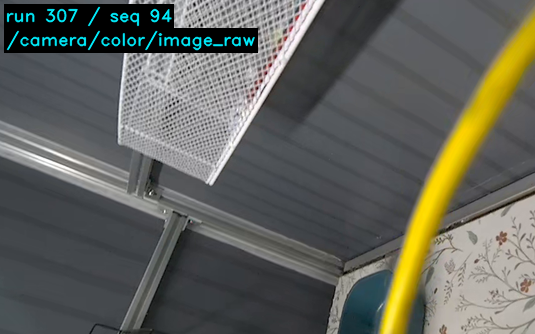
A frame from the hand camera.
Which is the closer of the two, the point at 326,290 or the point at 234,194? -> The point at 234,194
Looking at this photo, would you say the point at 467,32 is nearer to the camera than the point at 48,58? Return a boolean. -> True
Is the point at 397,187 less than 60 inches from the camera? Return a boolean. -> True
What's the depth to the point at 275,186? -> Roughly 30.6 inches
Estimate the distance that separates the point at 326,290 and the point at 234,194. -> Roughly 12.8 inches
